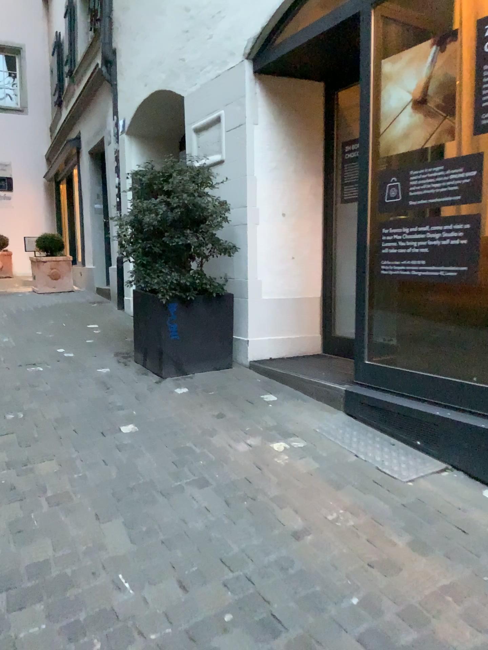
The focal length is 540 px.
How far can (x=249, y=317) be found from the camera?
427cm

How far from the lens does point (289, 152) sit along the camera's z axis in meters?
4.27

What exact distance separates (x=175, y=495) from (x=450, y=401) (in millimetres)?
1438

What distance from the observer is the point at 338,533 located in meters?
2.08

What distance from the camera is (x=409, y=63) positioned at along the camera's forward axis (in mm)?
2867

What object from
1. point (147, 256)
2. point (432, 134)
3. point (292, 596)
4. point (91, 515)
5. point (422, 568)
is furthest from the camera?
point (147, 256)

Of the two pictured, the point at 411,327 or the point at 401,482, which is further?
the point at 411,327

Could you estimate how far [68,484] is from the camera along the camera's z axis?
7.89 feet

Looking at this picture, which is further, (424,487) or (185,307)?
(185,307)

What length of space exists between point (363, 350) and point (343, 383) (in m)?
0.33

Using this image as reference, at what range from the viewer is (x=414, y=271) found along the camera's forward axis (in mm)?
2873

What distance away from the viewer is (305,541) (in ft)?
6.70

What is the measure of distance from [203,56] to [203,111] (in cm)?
44

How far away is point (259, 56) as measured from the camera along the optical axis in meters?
3.94

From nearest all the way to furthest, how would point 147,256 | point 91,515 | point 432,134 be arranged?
1. point 91,515
2. point 432,134
3. point 147,256

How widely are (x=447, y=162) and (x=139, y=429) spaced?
84.4 inches

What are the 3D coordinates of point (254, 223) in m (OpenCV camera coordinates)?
(0.09, -0.74, 4.22)

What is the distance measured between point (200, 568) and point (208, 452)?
90cm

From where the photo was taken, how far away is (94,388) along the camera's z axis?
3.66 m

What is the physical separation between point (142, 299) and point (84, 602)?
273 cm

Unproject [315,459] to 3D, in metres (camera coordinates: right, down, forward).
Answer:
(0.36, 0.71, 2.68)

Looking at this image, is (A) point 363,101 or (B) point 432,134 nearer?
(B) point 432,134

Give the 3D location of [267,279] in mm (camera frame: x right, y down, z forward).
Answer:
(192, -309, 4316)
